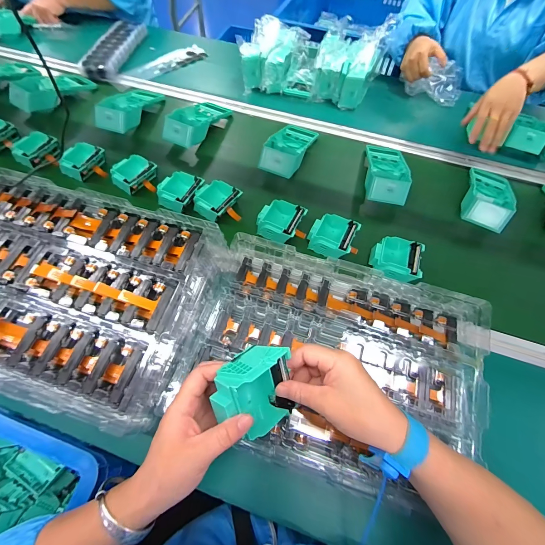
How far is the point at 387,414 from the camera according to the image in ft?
0.826

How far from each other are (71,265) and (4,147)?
1.635ft

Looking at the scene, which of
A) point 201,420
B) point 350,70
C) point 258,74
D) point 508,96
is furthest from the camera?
point 258,74

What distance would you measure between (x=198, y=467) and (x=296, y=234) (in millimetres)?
403

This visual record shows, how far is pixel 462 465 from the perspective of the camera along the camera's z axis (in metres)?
0.247

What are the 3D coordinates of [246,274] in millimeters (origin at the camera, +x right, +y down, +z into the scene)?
(-42, 3, 450)

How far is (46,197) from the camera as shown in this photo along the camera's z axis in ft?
1.401

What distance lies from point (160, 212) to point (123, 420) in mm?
274

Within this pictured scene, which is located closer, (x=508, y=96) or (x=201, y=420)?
(x=201, y=420)

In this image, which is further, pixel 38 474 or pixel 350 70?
pixel 350 70

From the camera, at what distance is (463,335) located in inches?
15.99

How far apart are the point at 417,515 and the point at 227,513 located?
27.6 centimetres

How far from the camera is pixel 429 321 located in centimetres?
41.9

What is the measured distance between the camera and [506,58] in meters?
0.806

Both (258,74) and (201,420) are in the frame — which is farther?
(258,74)

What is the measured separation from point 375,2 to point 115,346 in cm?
173.8

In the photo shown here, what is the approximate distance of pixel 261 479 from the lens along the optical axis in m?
0.395

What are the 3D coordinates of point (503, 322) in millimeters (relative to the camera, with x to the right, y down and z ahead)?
(563, 122, 680)

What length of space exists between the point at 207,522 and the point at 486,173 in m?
0.895

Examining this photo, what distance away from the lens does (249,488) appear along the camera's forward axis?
0.393 m

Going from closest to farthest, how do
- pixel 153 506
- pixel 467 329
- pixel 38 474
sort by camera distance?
pixel 153 506 → pixel 467 329 → pixel 38 474

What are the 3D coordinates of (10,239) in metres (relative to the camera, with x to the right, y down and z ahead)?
(-0.371, -0.047, 0.394)

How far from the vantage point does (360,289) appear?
433mm
